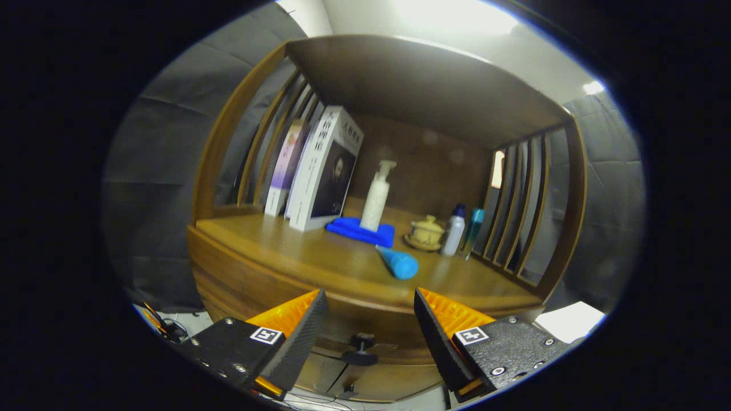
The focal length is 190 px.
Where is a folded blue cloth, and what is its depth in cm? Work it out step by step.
Position in the image: (360, 231)
Edge pixels: (330, 222), (392, 237)
Apparent span = √((392 − 330)² + (237 − 222)²) = 64 px
Physical span ≈ 13.1 cm
Depth = focal length × physical span ÷ apparent span = 190 × 13.1 ÷ 64 = 38.9 cm
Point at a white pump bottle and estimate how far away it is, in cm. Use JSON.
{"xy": [378, 197], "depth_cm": 40.2}
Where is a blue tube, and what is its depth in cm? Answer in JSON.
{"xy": [398, 262], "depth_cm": 21.5}
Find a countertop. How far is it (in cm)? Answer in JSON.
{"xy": [285, 251], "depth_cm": 21.4}
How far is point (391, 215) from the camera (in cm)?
51.5
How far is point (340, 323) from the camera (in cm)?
15.9
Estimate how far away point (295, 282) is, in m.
0.163
